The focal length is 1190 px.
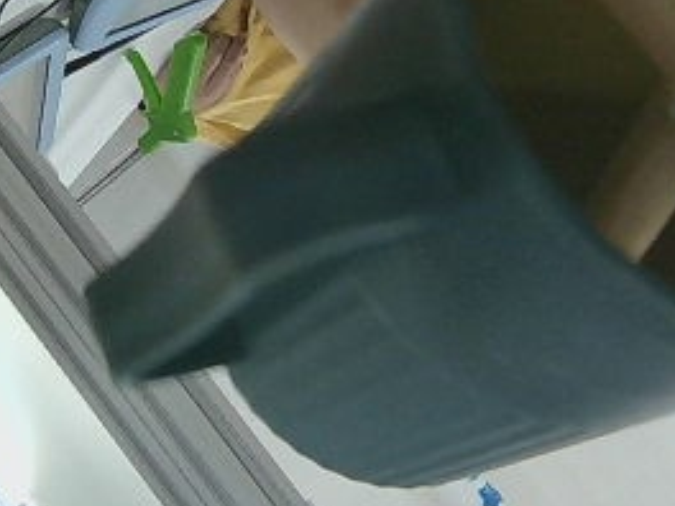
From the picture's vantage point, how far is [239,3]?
1372 millimetres

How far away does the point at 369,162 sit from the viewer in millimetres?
151

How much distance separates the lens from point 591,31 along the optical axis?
0.174 metres

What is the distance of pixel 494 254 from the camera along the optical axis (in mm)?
155

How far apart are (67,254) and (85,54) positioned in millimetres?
599

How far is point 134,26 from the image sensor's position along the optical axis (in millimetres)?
1086

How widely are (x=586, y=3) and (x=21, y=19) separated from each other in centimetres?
85.7

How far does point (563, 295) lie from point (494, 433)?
41 millimetres

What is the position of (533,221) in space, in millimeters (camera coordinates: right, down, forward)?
(23, -4, 148)

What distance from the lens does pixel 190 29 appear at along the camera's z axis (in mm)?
1343

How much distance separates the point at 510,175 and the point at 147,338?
6.6cm

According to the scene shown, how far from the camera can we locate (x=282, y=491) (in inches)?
23.93

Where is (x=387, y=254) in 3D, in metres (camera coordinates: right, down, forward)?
(0.007, 0.000, 0.164)

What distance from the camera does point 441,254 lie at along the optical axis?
0.523 ft

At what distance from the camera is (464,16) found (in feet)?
0.484

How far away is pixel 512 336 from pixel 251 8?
124.7cm

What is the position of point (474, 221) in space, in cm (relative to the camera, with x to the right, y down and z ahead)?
(1.7, -0.4, 15.3)
